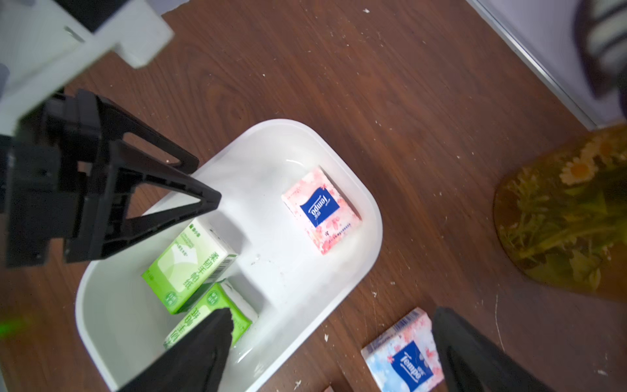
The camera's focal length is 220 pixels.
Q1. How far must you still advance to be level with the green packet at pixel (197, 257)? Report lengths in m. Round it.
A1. ~0.11 m

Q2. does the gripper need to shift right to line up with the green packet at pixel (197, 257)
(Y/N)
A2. N

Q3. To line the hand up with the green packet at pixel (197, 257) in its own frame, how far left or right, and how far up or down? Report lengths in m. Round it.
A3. 0.13 m left and 0.06 m down

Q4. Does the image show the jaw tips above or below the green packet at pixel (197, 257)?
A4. below

